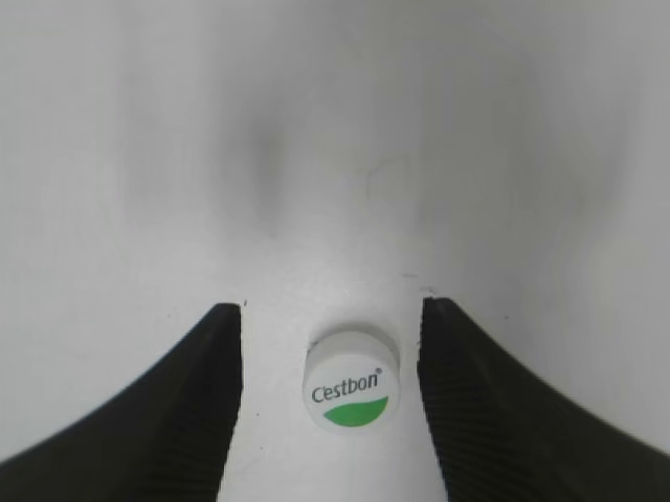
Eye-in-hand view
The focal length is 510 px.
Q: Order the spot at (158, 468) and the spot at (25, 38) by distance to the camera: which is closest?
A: the spot at (158, 468)
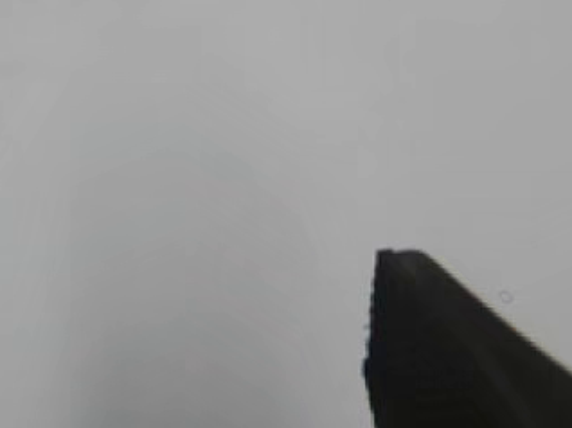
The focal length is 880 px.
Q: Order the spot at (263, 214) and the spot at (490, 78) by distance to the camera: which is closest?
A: the spot at (263, 214)
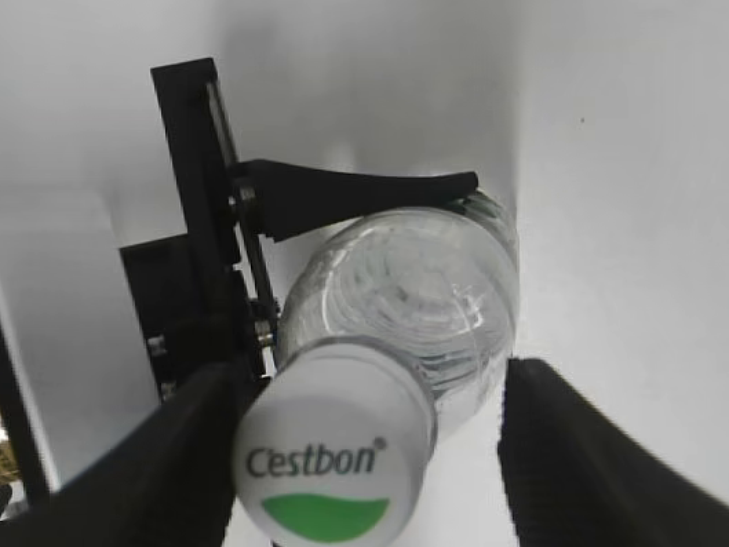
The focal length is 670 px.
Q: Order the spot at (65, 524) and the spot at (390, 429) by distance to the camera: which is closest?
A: the spot at (65, 524)
